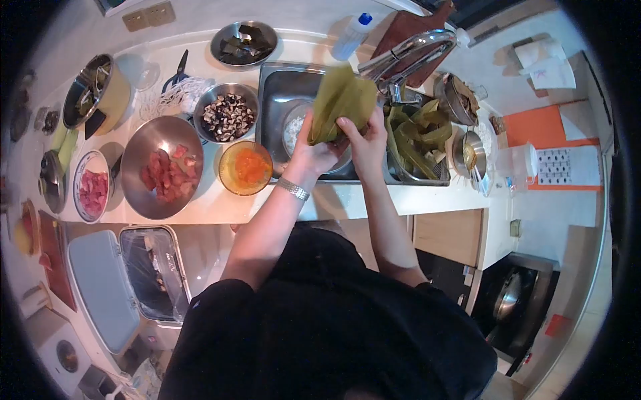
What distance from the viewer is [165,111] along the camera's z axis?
427mm

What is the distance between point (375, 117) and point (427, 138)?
0.56 m

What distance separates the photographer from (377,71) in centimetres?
37.1

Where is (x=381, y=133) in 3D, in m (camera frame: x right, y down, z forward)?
(0.112, -0.112, 0.313)

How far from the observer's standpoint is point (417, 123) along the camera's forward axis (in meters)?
0.76

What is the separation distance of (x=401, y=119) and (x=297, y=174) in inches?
24.01

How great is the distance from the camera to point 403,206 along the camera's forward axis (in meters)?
0.66

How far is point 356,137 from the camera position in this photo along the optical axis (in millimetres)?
316

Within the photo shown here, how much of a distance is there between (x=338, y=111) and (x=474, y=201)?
2.947 ft

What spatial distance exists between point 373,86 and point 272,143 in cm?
58.2

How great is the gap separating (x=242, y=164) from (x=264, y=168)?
0.06m

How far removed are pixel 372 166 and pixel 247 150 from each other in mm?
310

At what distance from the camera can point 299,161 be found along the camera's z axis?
344 millimetres

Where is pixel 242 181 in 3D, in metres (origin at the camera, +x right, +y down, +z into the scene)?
(-0.178, -0.050, 0.487)

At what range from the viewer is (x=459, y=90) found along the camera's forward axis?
1.805ft

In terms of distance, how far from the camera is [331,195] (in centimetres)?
56.5

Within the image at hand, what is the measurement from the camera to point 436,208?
71.4cm

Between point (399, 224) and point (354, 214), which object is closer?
point (399, 224)

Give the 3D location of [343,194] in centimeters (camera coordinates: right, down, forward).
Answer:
(8.4, -1.8, 57.3)
